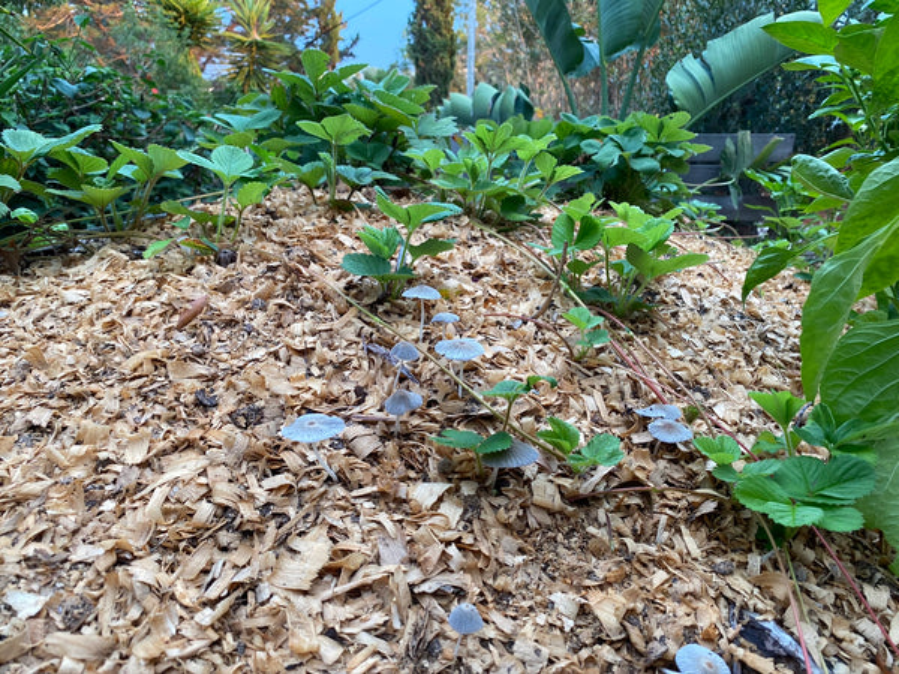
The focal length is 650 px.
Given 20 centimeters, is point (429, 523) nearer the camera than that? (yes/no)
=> No
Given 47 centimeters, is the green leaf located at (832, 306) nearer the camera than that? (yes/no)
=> Yes
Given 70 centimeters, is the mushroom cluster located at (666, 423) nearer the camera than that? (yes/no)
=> Yes
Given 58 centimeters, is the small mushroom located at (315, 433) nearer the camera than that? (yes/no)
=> Yes
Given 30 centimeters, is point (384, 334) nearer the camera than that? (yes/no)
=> No
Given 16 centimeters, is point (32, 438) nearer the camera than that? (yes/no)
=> No
